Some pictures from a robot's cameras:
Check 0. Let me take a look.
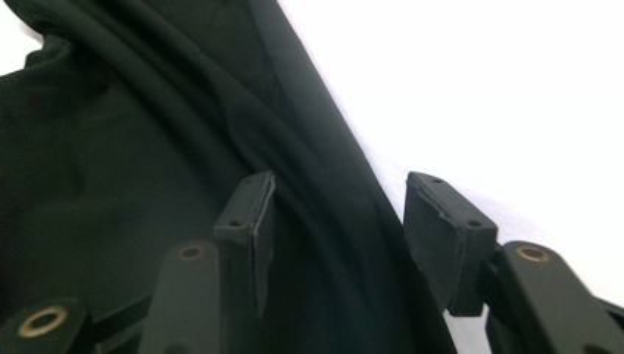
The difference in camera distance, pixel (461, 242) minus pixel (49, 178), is -9 centimetres.
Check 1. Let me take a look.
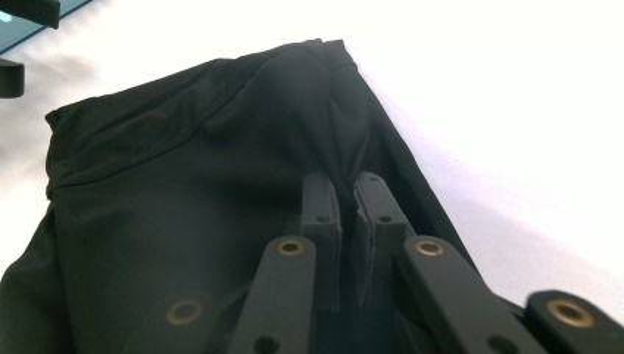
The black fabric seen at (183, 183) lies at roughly 17 centimetres from the camera.
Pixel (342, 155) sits 15 centimetres from the camera.
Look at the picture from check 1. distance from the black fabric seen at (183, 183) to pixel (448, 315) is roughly 15 centimetres
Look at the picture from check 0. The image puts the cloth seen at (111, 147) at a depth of 17 centimetres.
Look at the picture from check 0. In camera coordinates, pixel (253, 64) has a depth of 18 centimetres.
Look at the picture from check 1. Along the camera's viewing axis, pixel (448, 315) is 5 centimetres out.
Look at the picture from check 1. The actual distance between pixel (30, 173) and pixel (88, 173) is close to 6 centimetres.
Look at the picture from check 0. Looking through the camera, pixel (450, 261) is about 8 centimetres away.
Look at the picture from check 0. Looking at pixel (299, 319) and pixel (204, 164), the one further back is pixel (204, 164).
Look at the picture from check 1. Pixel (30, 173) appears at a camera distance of 21 centimetres.
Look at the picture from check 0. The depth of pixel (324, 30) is 20 centimetres.
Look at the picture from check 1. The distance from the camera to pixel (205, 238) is 15 centimetres.
